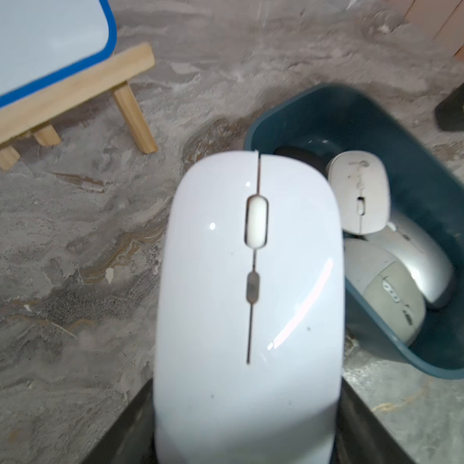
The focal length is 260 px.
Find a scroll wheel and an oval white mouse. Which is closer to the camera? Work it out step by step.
Scroll wheel: at (256, 226), depth ≈ 7.3 cm
Oval white mouse: at (356, 173), depth ≈ 24.9 cm
Depths: 7.3 < 24.9
Closer to the camera: scroll wheel
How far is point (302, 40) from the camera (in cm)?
36.0
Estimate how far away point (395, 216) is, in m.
0.26
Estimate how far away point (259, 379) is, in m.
0.07
